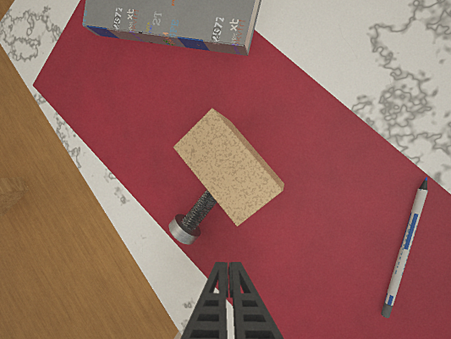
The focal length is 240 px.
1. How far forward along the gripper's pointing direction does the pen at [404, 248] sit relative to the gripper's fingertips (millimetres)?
About 79 mm, forward only.
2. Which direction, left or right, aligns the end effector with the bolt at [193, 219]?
left
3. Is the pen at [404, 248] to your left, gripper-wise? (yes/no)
No.
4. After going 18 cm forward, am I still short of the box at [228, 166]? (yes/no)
No.
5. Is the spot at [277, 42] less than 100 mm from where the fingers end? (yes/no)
No.
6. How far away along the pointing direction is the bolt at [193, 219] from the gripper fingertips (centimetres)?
12.5 cm ahead.
